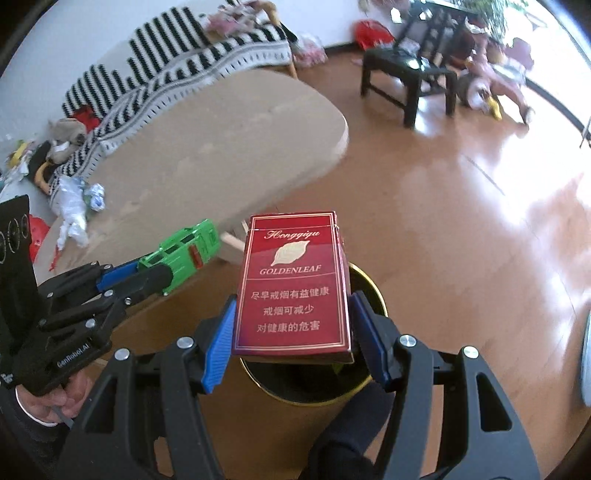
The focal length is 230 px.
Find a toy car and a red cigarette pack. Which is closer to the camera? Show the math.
Toy car: pixel (181, 250), depth ~ 15.9 cm
Red cigarette pack: pixel (293, 284), depth ~ 11.0 cm
Compare the depths: 11.0 < 15.9
Answer: red cigarette pack
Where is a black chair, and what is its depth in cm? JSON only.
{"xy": [410, 70], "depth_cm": 65.6}
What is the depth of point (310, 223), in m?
0.136
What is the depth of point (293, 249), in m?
0.125
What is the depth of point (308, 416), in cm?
45.4
